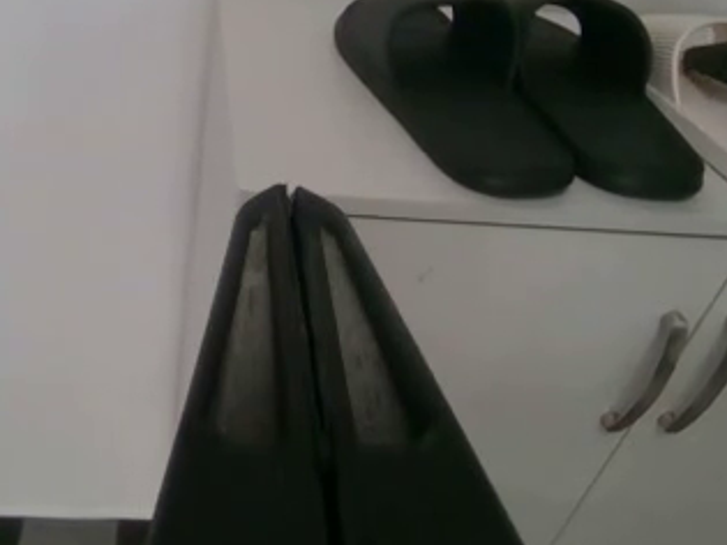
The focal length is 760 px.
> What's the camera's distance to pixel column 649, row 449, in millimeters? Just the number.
471
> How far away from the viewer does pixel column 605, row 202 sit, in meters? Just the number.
0.356
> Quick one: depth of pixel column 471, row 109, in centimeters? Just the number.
36.9
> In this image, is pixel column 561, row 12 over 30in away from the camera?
No.
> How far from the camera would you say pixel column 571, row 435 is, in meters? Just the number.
0.446
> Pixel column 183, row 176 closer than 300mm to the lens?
No.
